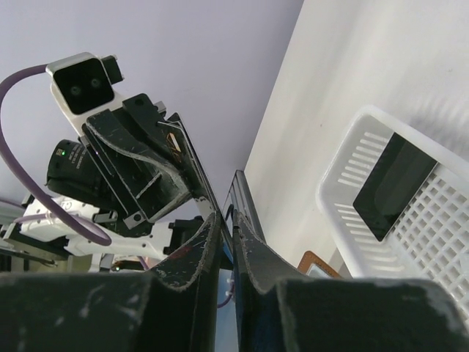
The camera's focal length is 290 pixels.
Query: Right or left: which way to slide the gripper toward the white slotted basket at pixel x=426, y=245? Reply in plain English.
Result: Relative to the end effector, the white slotted basket at pixel x=426, y=245 falls on the right.
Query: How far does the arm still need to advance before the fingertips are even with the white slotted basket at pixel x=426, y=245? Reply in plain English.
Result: The forward distance from the fingertips along the approach axis to the white slotted basket at pixel x=426, y=245 is 0.5 in.
